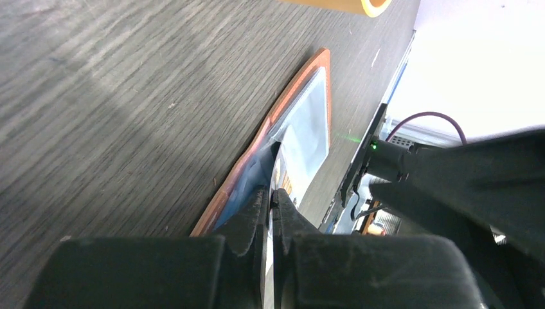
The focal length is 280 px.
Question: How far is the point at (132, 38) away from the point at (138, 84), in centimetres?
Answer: 1.1

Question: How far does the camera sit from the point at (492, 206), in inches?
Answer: 5.1

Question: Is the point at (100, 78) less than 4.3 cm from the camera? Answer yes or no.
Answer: no

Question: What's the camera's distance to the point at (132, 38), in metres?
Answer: 0.066

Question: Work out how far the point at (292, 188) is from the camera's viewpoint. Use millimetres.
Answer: 190

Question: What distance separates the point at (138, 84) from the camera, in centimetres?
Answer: 7.2

